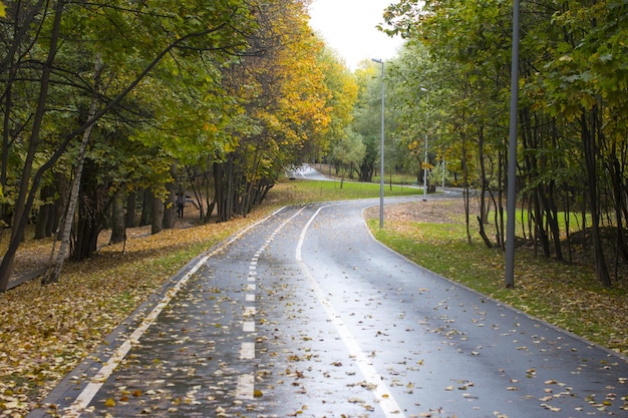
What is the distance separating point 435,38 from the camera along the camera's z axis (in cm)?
1919

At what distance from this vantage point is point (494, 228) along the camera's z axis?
41.2m

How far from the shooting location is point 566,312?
12617 millimetres

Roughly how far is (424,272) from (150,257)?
998 cm

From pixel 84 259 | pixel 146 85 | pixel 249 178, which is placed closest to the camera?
pixel 146 85

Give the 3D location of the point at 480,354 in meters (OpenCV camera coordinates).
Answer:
(2.11, 1.85, 8.77)

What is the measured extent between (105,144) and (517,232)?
27420 mm

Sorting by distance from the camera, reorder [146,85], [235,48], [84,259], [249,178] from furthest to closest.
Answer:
[249,178], [84,259], [146,85], [235,48]

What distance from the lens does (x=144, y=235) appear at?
37.6 metres

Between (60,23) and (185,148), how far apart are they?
11.6 feet

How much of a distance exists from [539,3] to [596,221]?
569cm

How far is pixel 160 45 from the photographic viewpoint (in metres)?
12.9

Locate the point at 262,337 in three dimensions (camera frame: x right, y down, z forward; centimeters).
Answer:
(-73, 181, 975)

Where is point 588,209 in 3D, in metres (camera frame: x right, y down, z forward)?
(14.94, 0.00, 37.56)

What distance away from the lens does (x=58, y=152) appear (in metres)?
13.1

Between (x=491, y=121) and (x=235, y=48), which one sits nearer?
(x=235, y=48)

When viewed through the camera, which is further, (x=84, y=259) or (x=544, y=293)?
(x=84, y=259)

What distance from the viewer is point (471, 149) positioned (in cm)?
2864

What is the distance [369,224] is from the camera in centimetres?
3847

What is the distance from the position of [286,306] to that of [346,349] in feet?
12.2

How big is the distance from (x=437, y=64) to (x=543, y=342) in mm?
15992

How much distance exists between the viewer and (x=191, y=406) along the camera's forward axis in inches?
253

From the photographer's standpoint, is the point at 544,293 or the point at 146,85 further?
the point at 146,85
